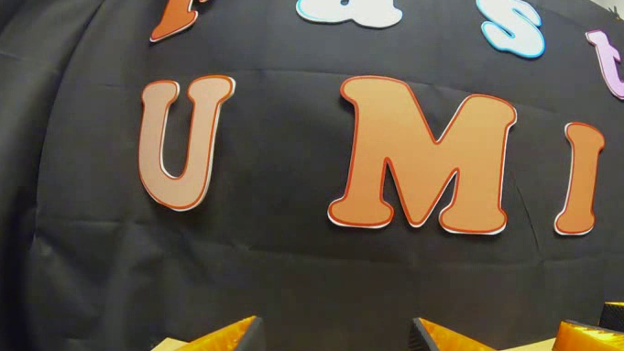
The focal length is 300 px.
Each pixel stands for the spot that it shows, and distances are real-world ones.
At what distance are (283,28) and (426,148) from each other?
0.42 metres

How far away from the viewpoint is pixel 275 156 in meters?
0.57

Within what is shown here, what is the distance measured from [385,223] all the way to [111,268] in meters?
0.70

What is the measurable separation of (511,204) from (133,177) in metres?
0.87

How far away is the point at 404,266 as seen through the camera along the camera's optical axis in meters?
0.56

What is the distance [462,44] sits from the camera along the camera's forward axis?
532 millimetres

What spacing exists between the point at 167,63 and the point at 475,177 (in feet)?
2.39

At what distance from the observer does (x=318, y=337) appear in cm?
57.5

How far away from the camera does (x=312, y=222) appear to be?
56.5cm

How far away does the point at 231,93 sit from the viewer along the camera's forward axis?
534 millimetres

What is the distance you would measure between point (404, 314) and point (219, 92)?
0.68 m

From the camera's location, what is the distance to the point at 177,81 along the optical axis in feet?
1.89

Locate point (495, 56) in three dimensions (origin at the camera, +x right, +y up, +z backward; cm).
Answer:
(40.6, 32.6, -52.7)

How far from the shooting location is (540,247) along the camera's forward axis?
51.4cm

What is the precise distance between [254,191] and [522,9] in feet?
2.83

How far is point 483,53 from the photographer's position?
1.731 ft

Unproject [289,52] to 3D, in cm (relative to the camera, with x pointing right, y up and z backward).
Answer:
(-5.3, 29.0, -56.1)

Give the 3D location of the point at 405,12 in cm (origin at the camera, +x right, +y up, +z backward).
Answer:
(19.5, 42.4, -54.3)
